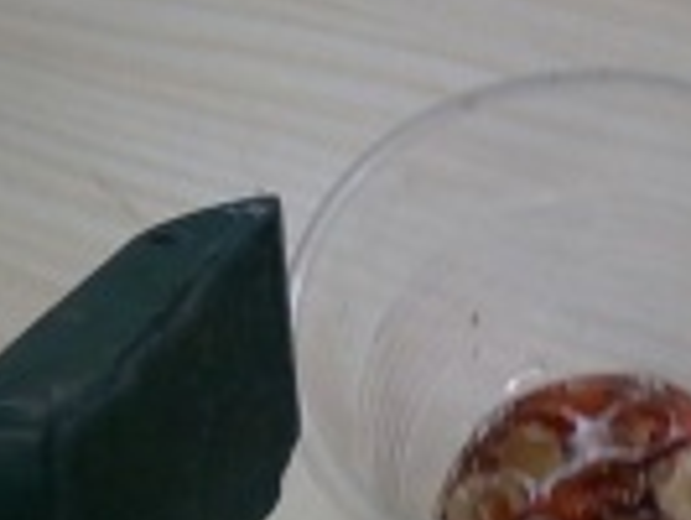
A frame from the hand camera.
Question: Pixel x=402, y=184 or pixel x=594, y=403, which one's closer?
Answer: Pixel x=402, y=184

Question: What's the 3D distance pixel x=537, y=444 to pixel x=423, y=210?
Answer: Roughly 0.05 meters

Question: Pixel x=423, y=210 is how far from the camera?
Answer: Roughly 0.15 meters

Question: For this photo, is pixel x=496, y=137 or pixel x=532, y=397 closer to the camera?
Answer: Pixel x=496, y=137

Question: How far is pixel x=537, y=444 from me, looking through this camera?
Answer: Roughly 0.18 meters

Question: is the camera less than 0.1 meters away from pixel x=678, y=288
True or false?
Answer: False

